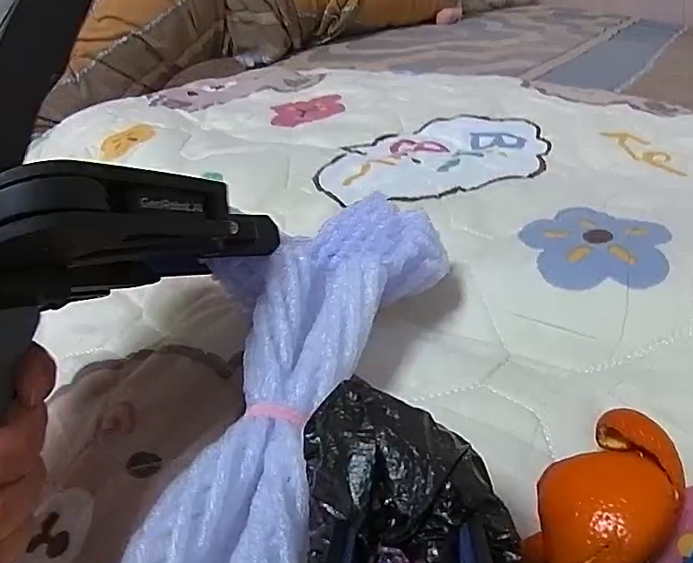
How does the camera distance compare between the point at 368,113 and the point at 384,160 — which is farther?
the point at 368,113

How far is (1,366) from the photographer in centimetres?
14.6

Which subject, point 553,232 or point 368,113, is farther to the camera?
point 368,113

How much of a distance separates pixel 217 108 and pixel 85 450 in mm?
446

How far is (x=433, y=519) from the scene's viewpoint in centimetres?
10.9

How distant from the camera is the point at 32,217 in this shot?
128mm

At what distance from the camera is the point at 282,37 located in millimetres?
1120

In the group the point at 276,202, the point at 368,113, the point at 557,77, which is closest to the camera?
the point at 276,202

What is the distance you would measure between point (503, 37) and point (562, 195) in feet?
2.811

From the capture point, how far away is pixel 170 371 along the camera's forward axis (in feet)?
0.829

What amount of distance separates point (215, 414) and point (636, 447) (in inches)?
6.45

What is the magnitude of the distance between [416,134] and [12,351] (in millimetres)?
362

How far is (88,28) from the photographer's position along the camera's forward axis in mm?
947

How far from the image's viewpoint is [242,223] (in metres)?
0.227

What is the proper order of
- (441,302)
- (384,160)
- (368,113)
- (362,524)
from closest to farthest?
(362,524), (441,302), (384,160), (368,113)

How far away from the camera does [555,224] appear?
0.275 m

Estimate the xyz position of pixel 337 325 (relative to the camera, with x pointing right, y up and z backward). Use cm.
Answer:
(-0.3, -1.6, -19.9)

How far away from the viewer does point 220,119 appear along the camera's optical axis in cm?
53.8

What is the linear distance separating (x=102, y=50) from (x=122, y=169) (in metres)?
1.022

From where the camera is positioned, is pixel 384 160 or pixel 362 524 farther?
pixel 384 160

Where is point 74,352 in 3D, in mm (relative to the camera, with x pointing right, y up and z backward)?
(-158, -33, -289)

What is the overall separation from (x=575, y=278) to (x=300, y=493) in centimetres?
15.9

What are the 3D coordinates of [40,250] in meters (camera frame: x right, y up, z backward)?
(-0.084, 0.012, -0.135)
